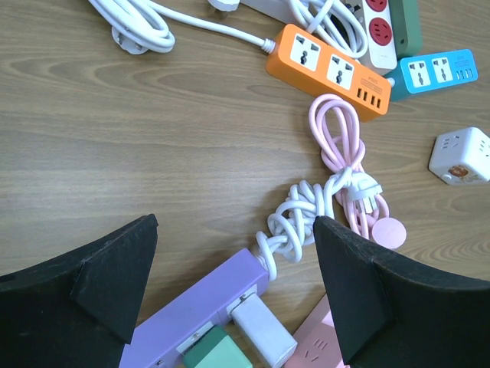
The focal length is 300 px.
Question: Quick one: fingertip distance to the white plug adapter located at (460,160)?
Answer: 37.4 cm

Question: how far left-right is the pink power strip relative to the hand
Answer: right by 7.8 cm

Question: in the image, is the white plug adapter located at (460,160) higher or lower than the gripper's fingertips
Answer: higher

